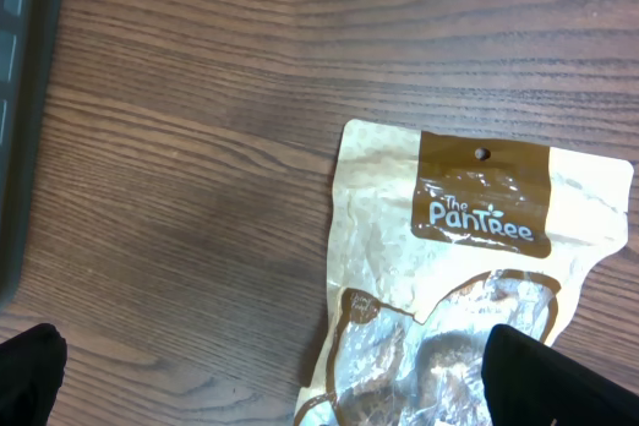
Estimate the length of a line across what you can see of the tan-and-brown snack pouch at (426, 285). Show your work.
Actual size ~ 13.6 cm
Edges: (329, 270), (574, 310)
Apparent size = sqrt((574 - 329)**2 + (310 - 270)**2) = 248 px
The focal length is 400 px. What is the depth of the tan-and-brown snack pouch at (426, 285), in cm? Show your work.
Depth = focal length * actual size / apparent size = 400 * 13.6 / 248 = 21.9 cm
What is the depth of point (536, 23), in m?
0.217
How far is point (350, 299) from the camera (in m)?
0.235
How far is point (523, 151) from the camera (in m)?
0.221
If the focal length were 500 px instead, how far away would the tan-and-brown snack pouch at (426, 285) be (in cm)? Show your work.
Depth = focal length * actual size / apparent size = 500 * 13.6 / 248 = 27.4 cm
